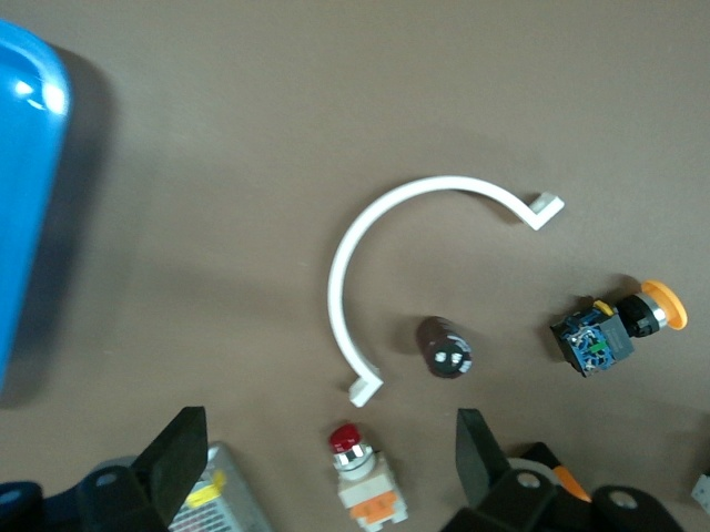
Hey, can you tell me if the capacitor seen at column 445, row 349 is wider than 2 inches?
[1] No
[2] Yes
Answer: 1
Which way along the image's horizontal axis does the blue tray seen at column 36, row 93 need to go to meet the capacitor seen at column 445, row 349? Pick left or right.
[1] right
[2] left
Answer: 1
To get the capacitor seen at column 445, row 349 to the blue tray seen at column 36, row 93, which way does it have to go in the frame: down or up?
[1] down
[2] up
Answer: 2
